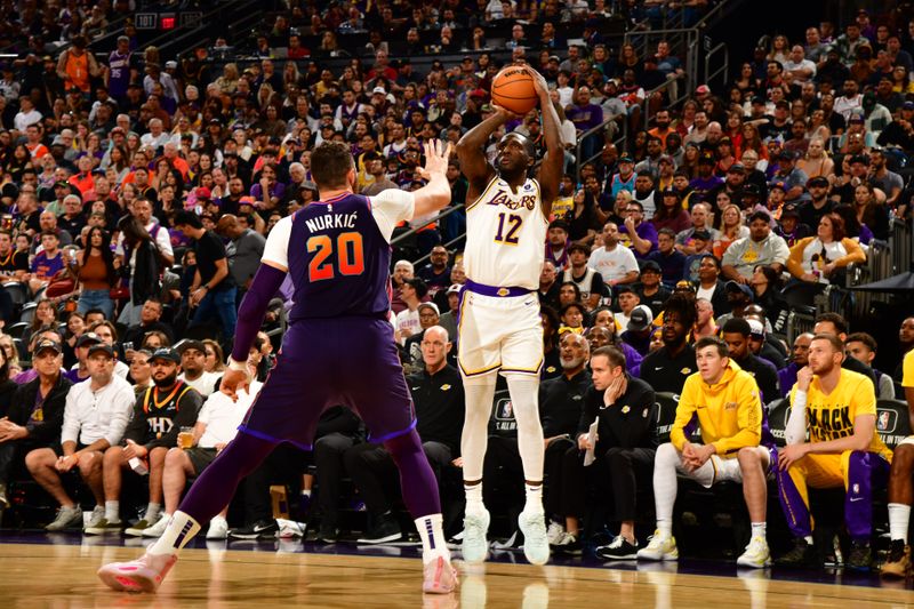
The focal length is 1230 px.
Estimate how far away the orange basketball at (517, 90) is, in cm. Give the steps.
Endpoints: (516, 65), (516, 115)
True size ≈ 28.0 cm
Apparent size = 115 − 65 = 50 px
Distance from the camera = focal length × true size ÷ apparent size = 1230 × 28.0 ÷ 50 = 688.8 cm
